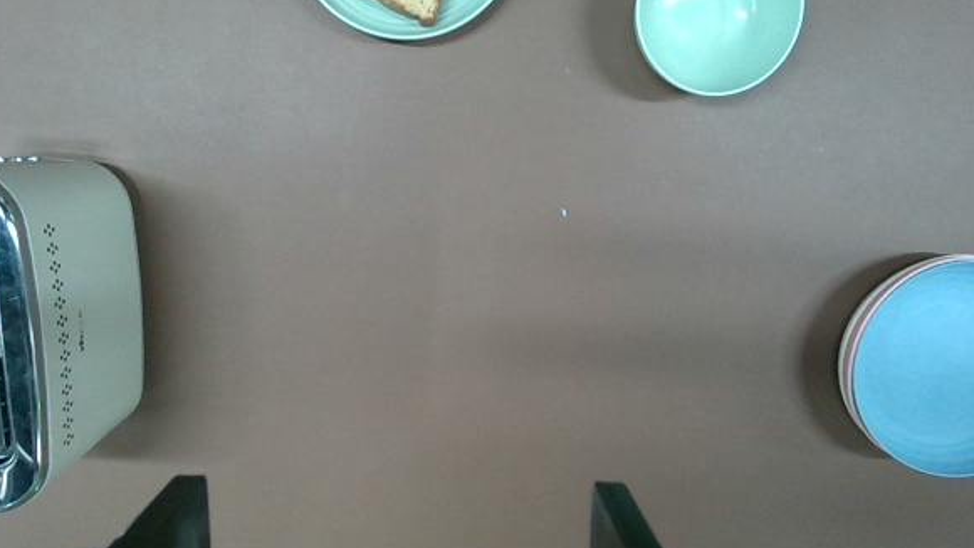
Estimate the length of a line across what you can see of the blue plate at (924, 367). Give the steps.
Actual size ~ 18.4 cm
Opposite edges: (905, 269), (905, 464)
Size in pixels = 464 - 269 = 195 px
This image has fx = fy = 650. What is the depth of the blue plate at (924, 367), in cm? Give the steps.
Distance from the camera = focal length * actual size / size in pixels = 650 * 18.4 / 195 = 61.3 cm
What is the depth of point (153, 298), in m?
0.615
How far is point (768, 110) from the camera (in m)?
0.584
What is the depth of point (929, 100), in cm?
58.1
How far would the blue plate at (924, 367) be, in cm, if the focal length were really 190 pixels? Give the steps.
Distance from the camera = focal length * actual size / size in pixels = 190 * 18.4 / 195 = 17.9 cm
